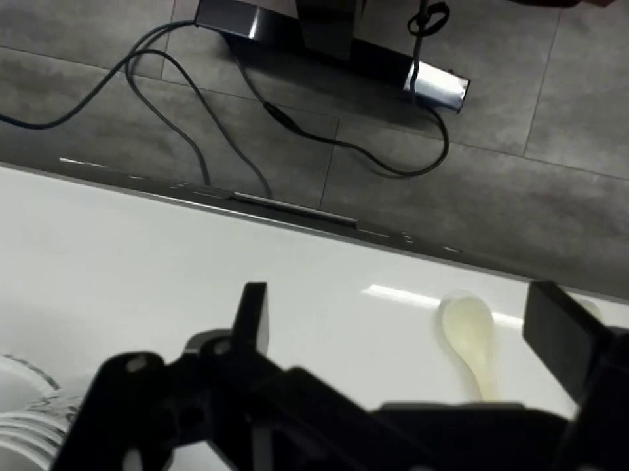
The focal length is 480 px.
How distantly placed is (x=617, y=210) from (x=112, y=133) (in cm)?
123.0

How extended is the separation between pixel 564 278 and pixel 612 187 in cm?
24.0

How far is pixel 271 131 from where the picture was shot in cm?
116.8

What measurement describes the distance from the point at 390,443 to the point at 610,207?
1.27 metres

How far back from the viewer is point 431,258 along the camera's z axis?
0.35m

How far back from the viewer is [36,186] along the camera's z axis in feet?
1.17

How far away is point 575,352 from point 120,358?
0.12 metres

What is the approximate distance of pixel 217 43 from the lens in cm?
115.6

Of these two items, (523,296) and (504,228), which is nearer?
(523,296)

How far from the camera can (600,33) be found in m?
1.12

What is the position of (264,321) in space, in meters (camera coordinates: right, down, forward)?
(-0.015, 0.025, 0.140)

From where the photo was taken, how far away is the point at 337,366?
359 mm

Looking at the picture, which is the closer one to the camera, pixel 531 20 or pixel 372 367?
pixel 372 367

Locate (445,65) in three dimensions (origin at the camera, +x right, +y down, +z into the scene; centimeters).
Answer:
(30.9, -40.1, 113.9)

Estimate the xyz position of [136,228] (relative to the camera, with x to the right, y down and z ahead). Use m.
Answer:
(-0.132, -0.005, 0.356)

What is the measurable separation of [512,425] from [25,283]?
14.72 inches

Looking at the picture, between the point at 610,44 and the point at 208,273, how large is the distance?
3.846ft

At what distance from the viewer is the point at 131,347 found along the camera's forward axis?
0.36 m

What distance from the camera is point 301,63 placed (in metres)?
1.15

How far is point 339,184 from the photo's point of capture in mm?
1172

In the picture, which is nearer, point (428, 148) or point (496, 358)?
point (496, 358)
